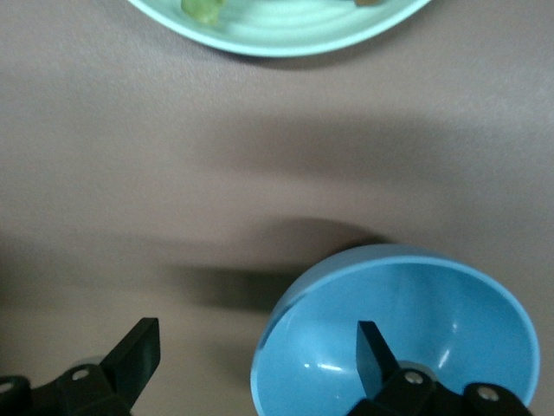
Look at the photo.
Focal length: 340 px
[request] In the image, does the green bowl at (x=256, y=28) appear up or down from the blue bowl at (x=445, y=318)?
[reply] up
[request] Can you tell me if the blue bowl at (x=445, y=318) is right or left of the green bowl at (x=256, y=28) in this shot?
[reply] right
